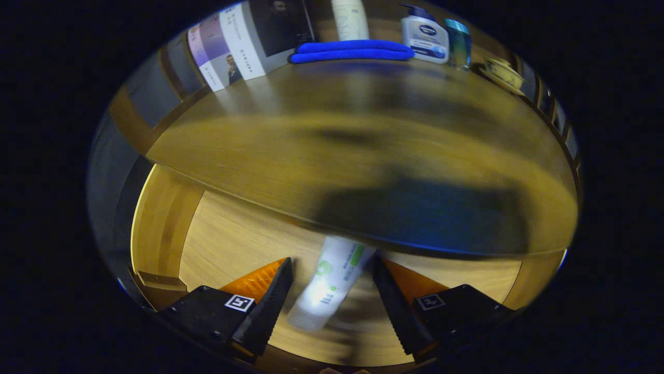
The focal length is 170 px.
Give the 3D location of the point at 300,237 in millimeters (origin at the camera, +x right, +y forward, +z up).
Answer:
(-36, 167, -51)

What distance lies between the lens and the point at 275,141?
6.8 cm

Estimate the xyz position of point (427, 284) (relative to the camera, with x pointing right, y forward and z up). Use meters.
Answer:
(0.059, 0.083, -0.067)

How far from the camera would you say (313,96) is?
0.272 feet

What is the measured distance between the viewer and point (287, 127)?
0.235 feet

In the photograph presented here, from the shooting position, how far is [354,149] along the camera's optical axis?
0.196 feet

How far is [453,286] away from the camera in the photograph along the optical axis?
11.6 cm

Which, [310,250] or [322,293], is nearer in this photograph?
[322,293]

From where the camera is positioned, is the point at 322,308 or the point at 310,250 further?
the point at 310,250

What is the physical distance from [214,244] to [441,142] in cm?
25.4

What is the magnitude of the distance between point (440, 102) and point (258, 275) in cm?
17.9

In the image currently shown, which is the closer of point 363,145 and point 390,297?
point 363,145

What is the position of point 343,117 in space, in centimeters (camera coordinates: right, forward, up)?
(0.3, 7.0, 4.0)

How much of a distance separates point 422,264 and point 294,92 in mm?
194

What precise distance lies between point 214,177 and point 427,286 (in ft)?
0.451

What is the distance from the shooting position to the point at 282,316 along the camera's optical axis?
5.07 inches

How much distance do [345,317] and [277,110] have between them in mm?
204

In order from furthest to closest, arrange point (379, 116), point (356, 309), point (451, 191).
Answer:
point (356, 309), point (379, 116), point (451, 191)

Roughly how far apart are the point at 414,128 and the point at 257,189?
0.069 meters

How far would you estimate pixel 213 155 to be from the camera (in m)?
0.072

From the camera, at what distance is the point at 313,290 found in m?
0.114

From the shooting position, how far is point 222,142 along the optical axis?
0.075 m

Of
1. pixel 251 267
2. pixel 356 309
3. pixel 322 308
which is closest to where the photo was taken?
pixel 322 308
